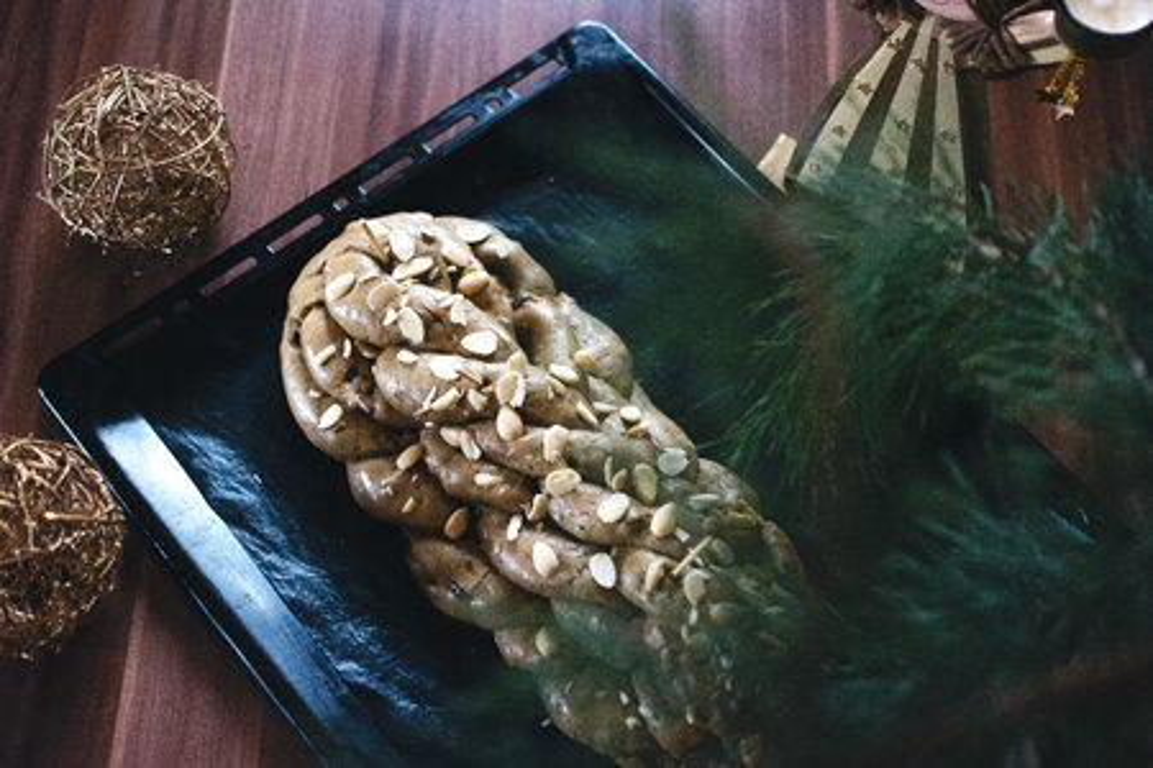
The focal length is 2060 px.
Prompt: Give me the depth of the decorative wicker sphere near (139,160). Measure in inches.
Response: 44.0 inches.

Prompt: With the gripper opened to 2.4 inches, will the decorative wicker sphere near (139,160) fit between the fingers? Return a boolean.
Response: False

